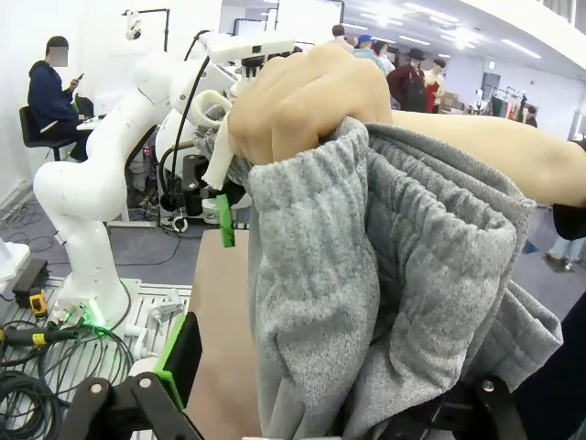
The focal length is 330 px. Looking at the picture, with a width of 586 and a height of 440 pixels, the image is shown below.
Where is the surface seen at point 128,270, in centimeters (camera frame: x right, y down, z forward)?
(-111.7, 29.1, 205.4)

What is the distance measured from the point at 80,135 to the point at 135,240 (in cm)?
97.7

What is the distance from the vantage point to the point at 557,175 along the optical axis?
0.265 m

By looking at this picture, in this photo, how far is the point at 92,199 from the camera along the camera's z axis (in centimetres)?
54.9

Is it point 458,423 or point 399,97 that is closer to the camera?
point 458,423

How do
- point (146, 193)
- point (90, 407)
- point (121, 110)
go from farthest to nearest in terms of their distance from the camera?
point (146, 193) > point (121, 110) > point (90, 407)

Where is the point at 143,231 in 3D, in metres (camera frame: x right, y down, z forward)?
(-1.208, 0.029, 2.492)

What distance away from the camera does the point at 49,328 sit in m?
0.576

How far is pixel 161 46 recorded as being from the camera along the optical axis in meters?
2.004

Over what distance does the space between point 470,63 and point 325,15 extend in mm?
3085

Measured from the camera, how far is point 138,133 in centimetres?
66.2

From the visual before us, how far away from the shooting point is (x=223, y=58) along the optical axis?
10.25 inches

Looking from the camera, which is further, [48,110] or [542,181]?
[48,110]

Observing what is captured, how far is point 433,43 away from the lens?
16.084 ft

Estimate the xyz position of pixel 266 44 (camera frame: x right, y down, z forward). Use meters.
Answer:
(-0.024, -0.161, 0.262)

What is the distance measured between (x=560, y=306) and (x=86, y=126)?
380.3cm

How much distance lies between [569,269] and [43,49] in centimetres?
551.7

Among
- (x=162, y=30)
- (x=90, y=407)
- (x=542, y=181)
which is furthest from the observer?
(x=162, y=30)

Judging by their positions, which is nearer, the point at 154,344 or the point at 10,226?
the point at 154,344

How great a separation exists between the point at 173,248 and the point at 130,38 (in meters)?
1.580

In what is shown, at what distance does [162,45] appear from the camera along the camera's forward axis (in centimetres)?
200.1

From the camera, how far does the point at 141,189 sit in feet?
8.948

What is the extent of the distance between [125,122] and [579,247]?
3658 millimetres
